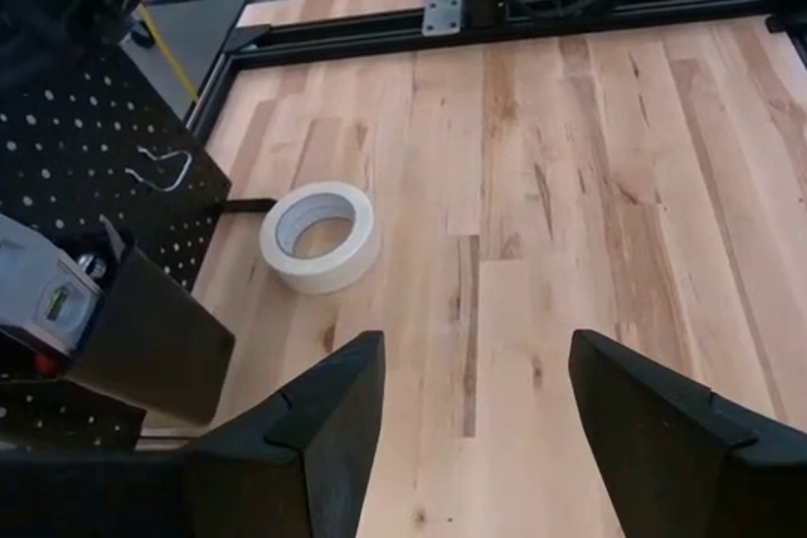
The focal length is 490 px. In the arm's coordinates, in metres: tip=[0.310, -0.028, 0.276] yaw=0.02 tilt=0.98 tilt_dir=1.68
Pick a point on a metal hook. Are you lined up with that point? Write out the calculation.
Metal hook: at (142, 150)
Spot straight below the gripper: (511, 535)
Error right in the picture: about -0.290 m
Error up in the picture: about 0.284 m
Picture right, in the arm's axes = (cos(yaw), sin(yaw)) = (cos(0.02), sin(0.02)) = (1.000, 0.020)
Picture up, in the arm's axes = (-sin(yaw), cos(yaw)) = (-0.020, 1.000)
Move = error right * picture right + error up * picture up = -0.290 * (1.000, 0.020) + 0.284 * (-0.020, 1.000) = (-0.296, 0.278) m
New position = tip + move = (0.310, -0.028) + (-0.296, 0.278) = (0.014, 0.250) m
Length of the move = sqrt((-0.296)^2 + 0.278^2) = 0.406 m
Lined up (within 0.02 m)? 0.406 >= 0.02, so no
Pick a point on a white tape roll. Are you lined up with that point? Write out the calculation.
White tape roll: at (325, 201)
Spot straight below the gripper: (511, 535)
Error right in the picture: about -0.165 m
Error up in the picture: about 0.306 m
Picture right, in the arm's axes = (cos(yaw), sin(yaw)) = (cos(0.02), sin(0.02)) = (1.000, 0.020)
Picture up, in the arm's axes = (-sin(yaw), cos(yaw)) = (-0.020, 1.000)
Move = error right * picture right + error up * picture up = -0.165 * (1.000, 0.020) + 0.306 * (-0.020, 1.000) = (-0.171, 0.303) m
New position = tip + move = (0.310, -0.028) + (-0.171, 0.303) = (0.139, 0.275) m
Length of the move = sqrt((-0.171)^2 + 0.303^2) = 0.348 m
Lined up (within 0.02 m)? 0.348 >= 0.02, so no
